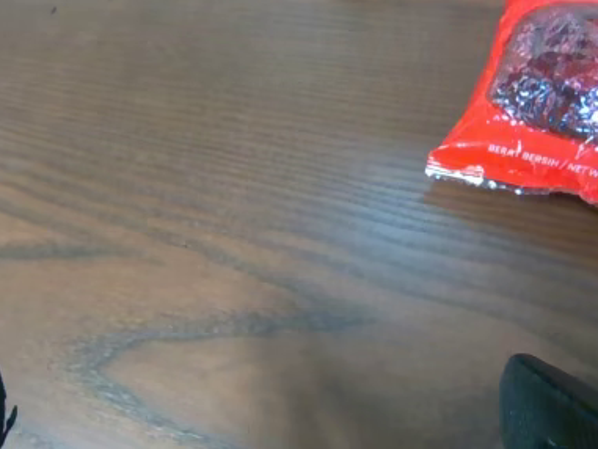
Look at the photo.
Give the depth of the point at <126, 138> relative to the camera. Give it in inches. It's about 9.6 in away.
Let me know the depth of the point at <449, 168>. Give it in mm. I'd say 210 mm.
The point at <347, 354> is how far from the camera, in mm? About 189 mm.
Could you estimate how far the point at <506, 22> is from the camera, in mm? It's roughly 235 mm from the lens.
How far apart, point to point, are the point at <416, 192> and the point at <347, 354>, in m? That's roughly 0.075 m.
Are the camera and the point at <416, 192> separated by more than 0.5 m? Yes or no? No
